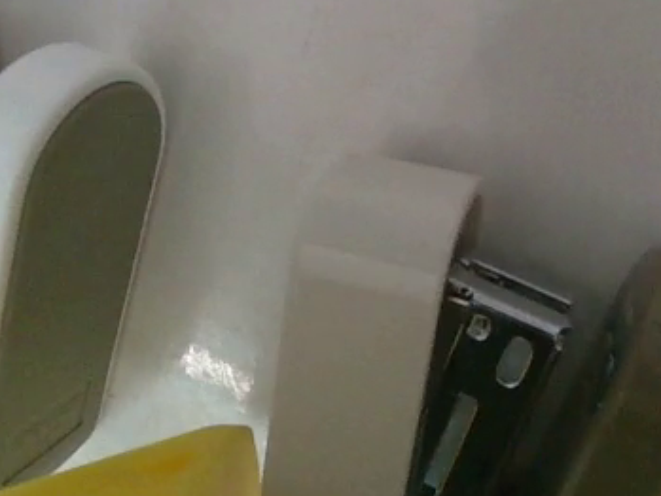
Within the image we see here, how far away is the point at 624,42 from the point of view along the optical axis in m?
0.077

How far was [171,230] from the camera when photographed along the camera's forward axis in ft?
0.336

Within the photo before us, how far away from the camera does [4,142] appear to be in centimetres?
7.6

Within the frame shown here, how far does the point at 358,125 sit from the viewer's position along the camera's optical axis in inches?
3.54

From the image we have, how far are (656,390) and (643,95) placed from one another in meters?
0.034

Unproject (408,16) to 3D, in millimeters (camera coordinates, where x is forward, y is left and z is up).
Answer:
(84, -9, 27)

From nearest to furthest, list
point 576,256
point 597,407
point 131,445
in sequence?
point 597,407, point 576,256, point 131,445

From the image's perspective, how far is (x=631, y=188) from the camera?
0.082m

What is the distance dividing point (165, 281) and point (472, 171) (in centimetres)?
4.5

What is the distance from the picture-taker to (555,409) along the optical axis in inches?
3.28

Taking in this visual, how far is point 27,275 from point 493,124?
5.3 centimetres

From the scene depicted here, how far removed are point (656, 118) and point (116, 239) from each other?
6.6 cm

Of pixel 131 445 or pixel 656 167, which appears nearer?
pixel 656 167

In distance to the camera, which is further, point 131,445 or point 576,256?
point 131,445

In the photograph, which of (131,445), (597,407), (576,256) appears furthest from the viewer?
(131,445)

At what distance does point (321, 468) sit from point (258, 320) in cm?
3.0

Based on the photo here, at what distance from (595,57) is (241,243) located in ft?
0.165

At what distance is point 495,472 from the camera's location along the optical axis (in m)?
0.081

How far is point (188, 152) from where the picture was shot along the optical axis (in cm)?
9.8

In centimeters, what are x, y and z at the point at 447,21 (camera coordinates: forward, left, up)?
(8.3, -1.3, 2.6)

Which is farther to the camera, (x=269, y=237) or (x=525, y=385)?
(x=269, y=237)

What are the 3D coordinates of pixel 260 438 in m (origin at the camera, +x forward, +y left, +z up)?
(0.108, 0.009, -0.026)

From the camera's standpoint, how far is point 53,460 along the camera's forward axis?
106mm
